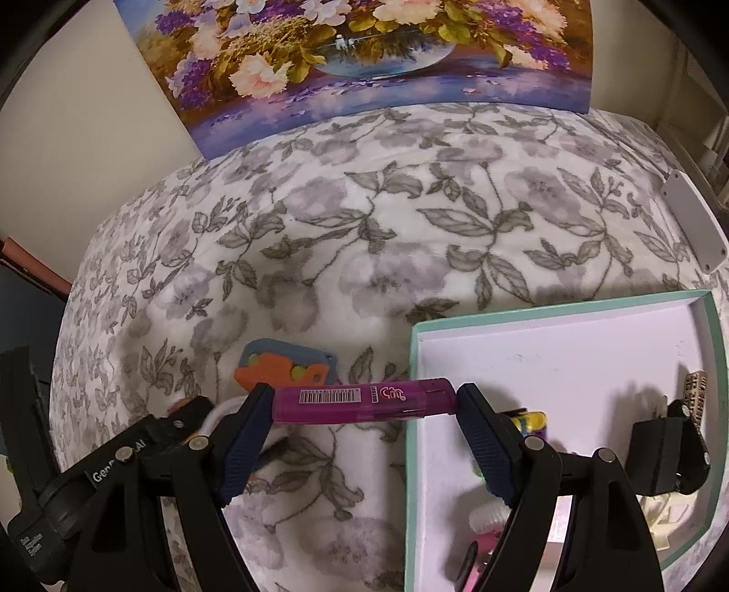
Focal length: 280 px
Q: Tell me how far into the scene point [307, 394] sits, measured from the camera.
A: 0.112 metres
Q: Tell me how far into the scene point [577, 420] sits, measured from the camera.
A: 0.131 metres
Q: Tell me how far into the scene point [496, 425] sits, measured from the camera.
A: 0.076 metres
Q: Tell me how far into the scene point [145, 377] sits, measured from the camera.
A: 0.229 metres
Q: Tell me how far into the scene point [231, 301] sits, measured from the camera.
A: 0.229 metres
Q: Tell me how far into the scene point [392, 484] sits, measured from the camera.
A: 0.150 metres
